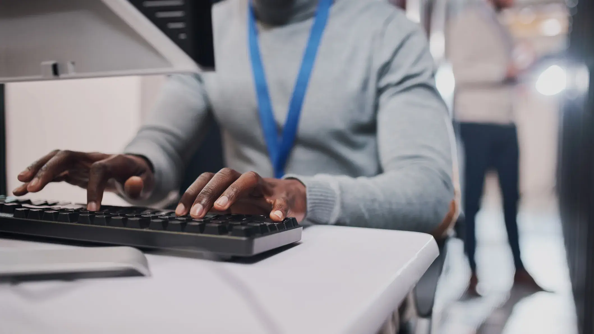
- Please identify which of the surface at (x=50, y=13) and the dark trousers located at (x=476, y=168) is nearest the camera. Reply in plain English.
- The surface at (x=50, y=13) is the nearer one.
- Check whether the surface at (x=411, y=165) lies at a greater depth than the surface at (x=169, y=46). True or false?
- True
- At what distance from the camera does the surface at (x=71, y=117) appear? No need to be exact. Reply in plain English.
- Roughly 222 cm.
- dist the surface at (x=411, y=165) to the dark trousers located at (x=476, y=168)? No need to be exact. Reply in plain English.
- I get 210 cm.
- Measure the surface at (x=169, y=46) to the surface at (x=50, y=13), straight line. No need to be exact. Reply in plain English.
- I'd say 21 cm.
